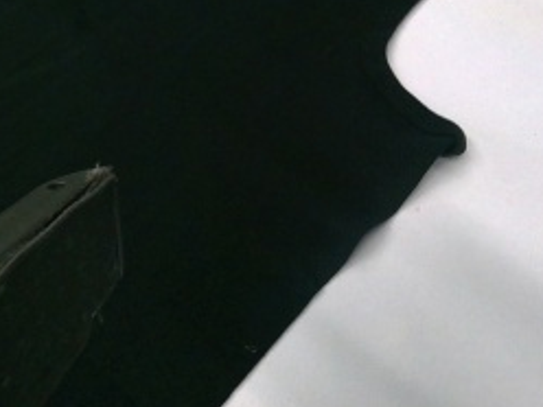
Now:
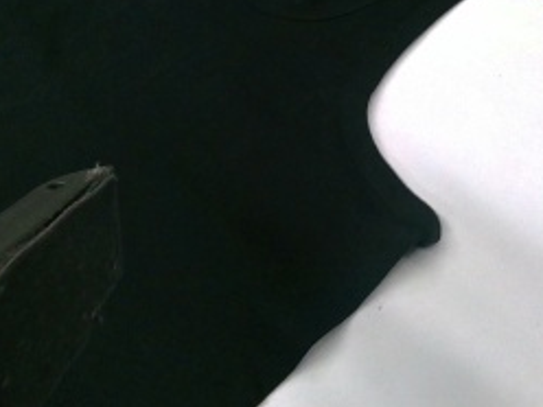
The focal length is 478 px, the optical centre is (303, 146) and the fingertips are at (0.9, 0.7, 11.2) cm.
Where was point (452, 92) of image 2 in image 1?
[460, 37]
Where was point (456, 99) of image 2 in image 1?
[465, 42]
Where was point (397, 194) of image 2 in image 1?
[422, 116]
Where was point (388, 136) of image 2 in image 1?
[408, 72]
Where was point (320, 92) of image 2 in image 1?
[341, 42]
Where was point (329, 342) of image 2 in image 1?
[375, 238]
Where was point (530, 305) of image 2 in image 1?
out of view
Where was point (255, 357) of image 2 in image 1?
[308, 254]
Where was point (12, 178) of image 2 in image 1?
[54, 126]
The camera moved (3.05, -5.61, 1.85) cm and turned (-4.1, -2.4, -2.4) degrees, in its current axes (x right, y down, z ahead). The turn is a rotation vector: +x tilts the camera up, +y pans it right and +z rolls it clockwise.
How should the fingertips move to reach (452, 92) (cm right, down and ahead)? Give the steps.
Match in image 1: (460, 37)
Lens distortion: small
With the camera's turn undone = (460, 37) rotated by (4.1, 2.4, 2.4) degrees = (491, 6)
Disparity in y = 6 - 92 = -86 px
Pixels from centre = 6 - 146 = -140 px
Depth = (focal length · move down - pixels from centre · move ahead) / disparity = (478 · (-5.61) - (-140) · 1.85) / (-86) = (-2681.58 - (-259)) / (-86) = -2422.58 / (-86) = 28.2 cm
Right of the camera = (x - centre x) · depth / focal length = (452 - 303) · 28.2 / 478 = 8.8 cm
Down from the camera = (y - centre y) · depth / focal length = (92 - 146) · 28.2 / 478 = -3.2 cm
From the fingertips = (right, down, depth) - fingertips = (8.8, -3.2, 28.2) - (0.9, 0.7, 11.2) = (7.9, -3.9, 17.0) cm
Between the fingers? no
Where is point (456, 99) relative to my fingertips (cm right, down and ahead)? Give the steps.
Match in image 1: (465, 42)
Lens distortion: small
With the camera's turn undone = (465, 42) rotated by (4.1, 2.4, 2.4) degrees = (496, 11)
Disparity in y = 11 - 99 = -88 px
Pixels from centre = 11 - 146 = -135 px
Depth = (focal length · move down - pixels from centre · move ahead) / disparity = (478 · (-5.61) - (-135) · 1.85) / (-88) = (-2681.58 - (-249.75)) / (-88) = -2431.83 / (-88) = 27.6 cm
Right of the camera = (x - centre x) · depth / focal length = (456 - 303) · 27.6 / 478 = 8.8 cm
Down from the camera = (y - centre y) · depth / focal length = (99 - 146) · 27.6 / 478 = -2.7 cm
From the fingertips = (right, down, depth) - fingertips = (8.8, -2.7, 27.6) - (0.9, 0.7, 11.2) = (7.9, -3.4, 16.4) cm
Between the fingers? no
